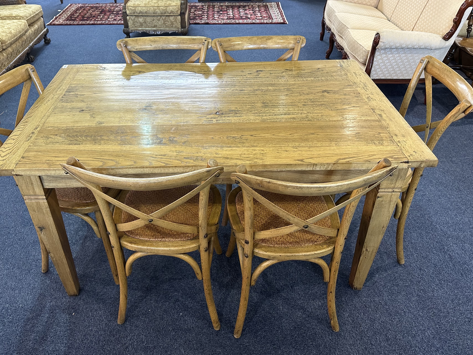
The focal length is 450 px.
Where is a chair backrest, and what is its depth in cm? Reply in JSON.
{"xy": [148, 186], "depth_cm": 120.2}
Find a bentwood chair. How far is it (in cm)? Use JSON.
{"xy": [65, 195], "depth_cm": 163.1}
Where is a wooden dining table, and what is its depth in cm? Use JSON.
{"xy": [210, 127], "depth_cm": 151.5}
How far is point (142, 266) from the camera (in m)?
1.823
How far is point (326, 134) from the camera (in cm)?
147.0
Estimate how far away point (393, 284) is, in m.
1.742
